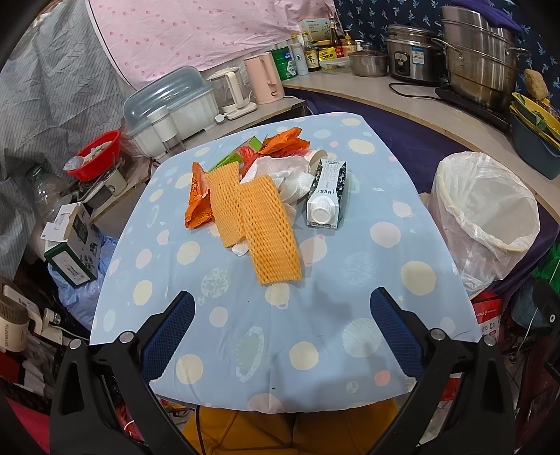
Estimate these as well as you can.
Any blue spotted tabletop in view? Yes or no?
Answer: yes
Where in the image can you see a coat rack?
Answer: not in view
